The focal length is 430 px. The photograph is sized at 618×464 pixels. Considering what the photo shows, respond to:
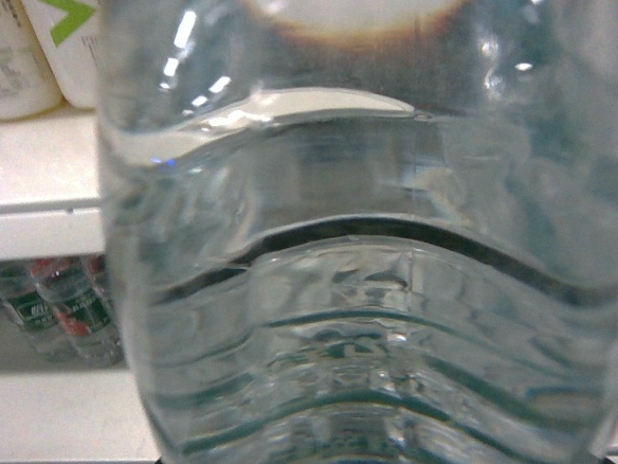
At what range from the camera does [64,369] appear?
0.514 metres

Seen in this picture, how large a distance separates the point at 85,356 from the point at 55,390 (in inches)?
2.02

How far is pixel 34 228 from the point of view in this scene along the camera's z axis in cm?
23.8

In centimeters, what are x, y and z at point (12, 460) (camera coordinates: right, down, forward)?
(-30.1, 23.2, 42.4)

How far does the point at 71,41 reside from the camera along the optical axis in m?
0.314

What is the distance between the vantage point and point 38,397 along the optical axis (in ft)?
1.586

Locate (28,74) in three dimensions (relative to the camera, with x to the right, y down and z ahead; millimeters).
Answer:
(-228, -128, 346)

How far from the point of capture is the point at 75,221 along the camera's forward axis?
0.767 feet

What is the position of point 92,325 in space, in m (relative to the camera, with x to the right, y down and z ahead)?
(-0.241, 0.105, 0.469)

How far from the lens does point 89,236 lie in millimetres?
236

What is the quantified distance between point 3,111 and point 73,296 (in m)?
0.189

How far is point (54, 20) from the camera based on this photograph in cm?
31.0

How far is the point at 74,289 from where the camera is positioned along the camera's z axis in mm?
441

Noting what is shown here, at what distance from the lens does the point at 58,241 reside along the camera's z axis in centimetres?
24.0
